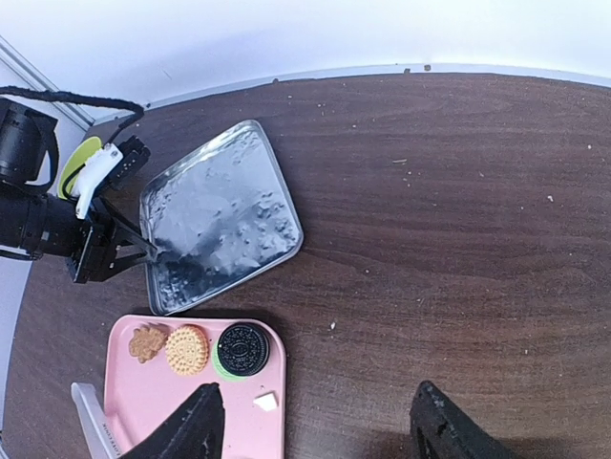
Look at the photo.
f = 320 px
Give the depth of the spot at [117, 205] relative to the camera. Reply in plain English.
Somewhere near 414 mm.
Give the depth of the spot at [85, 212] relative to the camera. Reply in plain English.
Somewhere near 257 mm.
Give the depth of the spot at [31, 229] relative to the camera. Reply in plain English.
Somewhere near 207 mm.
